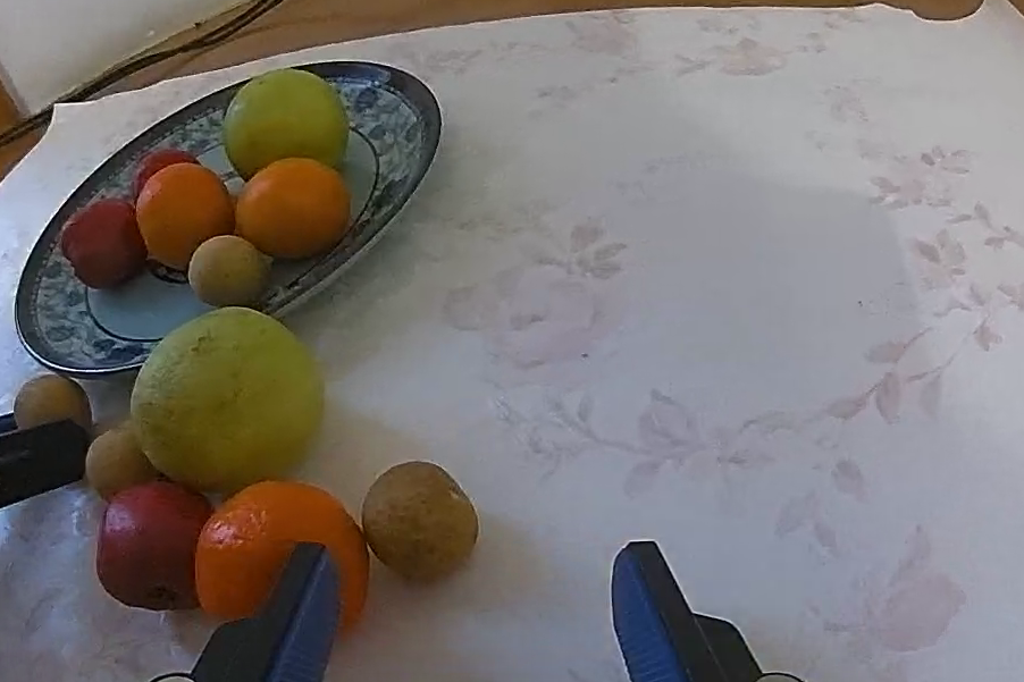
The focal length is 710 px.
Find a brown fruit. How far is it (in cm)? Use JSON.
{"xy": [417, 511], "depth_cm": 13.9}
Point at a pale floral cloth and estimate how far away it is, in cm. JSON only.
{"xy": [832, 306], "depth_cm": 16.5}
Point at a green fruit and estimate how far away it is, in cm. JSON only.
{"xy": [227, 403], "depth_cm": 14.6}
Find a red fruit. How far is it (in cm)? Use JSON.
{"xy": [101, 240], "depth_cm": 21.8}
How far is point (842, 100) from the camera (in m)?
0.219
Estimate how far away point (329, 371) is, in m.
0.193
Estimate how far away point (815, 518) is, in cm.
13.4
